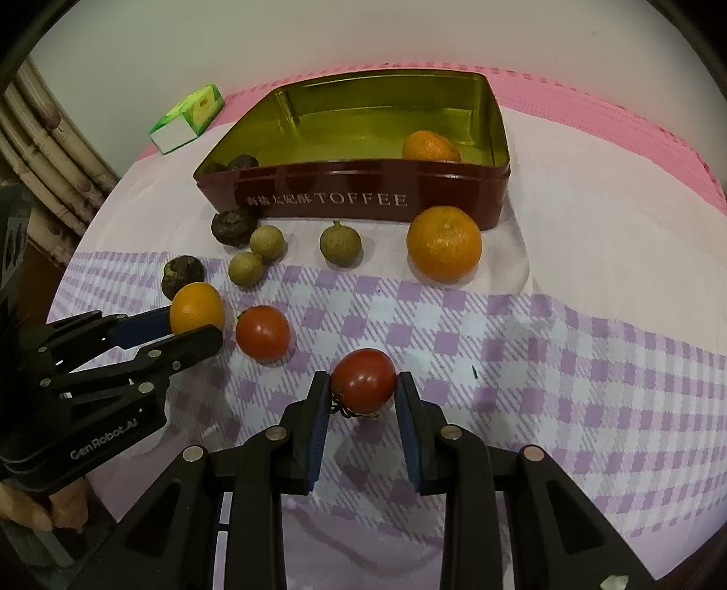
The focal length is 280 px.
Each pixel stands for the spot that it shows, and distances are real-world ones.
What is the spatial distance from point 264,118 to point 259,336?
0.254 meters

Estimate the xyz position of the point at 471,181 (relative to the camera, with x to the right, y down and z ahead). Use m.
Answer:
(0.059, -0.068, 0.130)

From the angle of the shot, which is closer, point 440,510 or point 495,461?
point 495,461

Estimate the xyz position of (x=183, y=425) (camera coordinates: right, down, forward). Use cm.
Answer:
(-12.0, 7.9, 14.9)

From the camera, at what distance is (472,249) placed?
132 mm

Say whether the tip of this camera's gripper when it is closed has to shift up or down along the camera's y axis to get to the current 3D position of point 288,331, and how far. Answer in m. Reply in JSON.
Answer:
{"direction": "up", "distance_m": 0.024}

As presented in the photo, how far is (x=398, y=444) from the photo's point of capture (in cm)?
12.4

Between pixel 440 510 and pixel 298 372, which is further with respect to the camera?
pixel 298 372

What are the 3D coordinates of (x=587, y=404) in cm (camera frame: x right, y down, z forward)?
(12.3, 5.2, 10.7)

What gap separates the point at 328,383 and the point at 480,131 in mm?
256

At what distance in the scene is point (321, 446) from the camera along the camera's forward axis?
0.087 meters

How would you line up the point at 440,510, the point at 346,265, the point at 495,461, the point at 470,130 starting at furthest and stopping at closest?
the point at 470,130, the point at 346,265, the point at 440,510, the point at 495,461

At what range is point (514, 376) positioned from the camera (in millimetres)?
119

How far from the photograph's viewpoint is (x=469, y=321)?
0.142 m

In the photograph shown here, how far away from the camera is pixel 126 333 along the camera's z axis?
12.5 centimetres

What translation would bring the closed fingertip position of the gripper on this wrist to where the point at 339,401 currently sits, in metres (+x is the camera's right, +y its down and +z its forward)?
(-0.010, 0.002, -0.017)

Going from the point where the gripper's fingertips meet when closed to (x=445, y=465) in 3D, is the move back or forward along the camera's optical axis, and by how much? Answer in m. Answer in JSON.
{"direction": "back", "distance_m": 0.061}

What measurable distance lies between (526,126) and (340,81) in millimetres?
203

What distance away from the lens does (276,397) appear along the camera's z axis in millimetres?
146

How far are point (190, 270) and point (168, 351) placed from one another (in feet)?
0.298

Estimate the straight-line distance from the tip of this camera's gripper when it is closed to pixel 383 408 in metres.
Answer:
0.017

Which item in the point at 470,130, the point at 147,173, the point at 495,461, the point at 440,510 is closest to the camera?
the point at 495,461

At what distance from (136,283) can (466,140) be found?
35.0 cm

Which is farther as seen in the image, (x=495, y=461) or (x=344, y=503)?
(x=344, y=503)

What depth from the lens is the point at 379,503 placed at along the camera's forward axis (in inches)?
4.45

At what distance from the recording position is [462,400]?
4.99 inches

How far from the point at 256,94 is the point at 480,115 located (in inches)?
15.51
